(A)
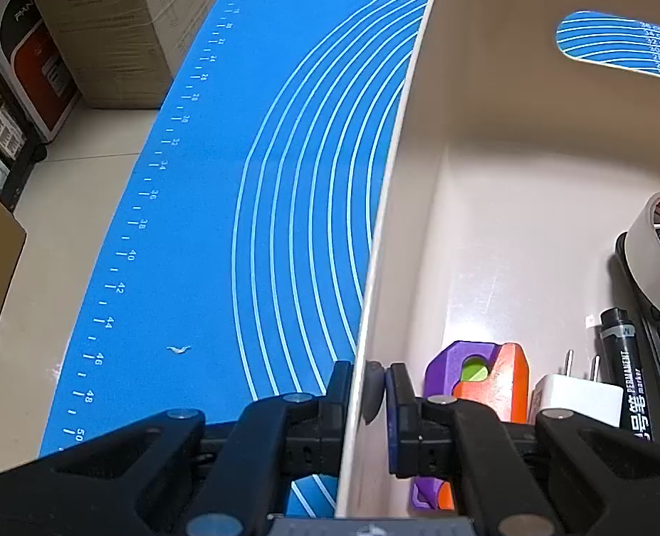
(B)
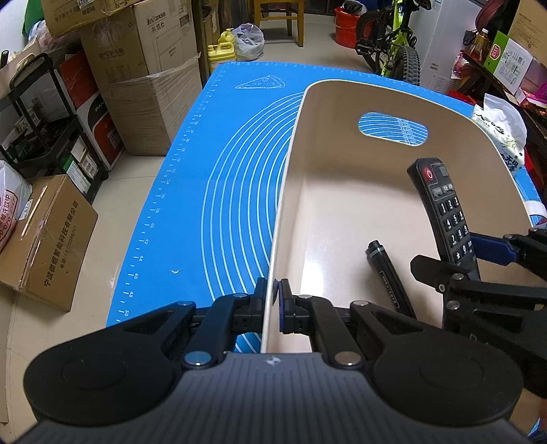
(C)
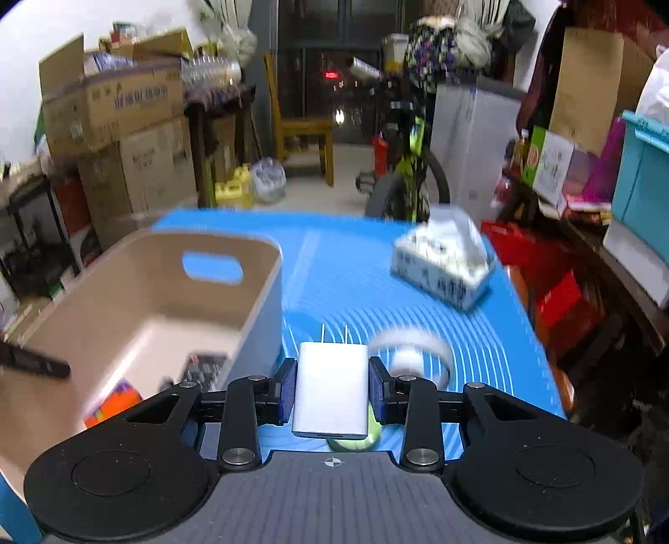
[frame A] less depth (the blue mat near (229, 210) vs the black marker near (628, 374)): The black marker
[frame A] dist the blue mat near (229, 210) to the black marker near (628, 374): 21 centimetres
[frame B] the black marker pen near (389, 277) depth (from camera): 21 centimetres
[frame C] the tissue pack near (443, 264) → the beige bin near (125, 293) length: 40 centimetres
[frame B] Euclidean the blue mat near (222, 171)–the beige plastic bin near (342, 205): 15 centimetres
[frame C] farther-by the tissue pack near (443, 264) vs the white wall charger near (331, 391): 27 centimetres
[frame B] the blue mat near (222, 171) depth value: 30 centimetres
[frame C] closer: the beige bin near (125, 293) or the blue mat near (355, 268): The beige bin
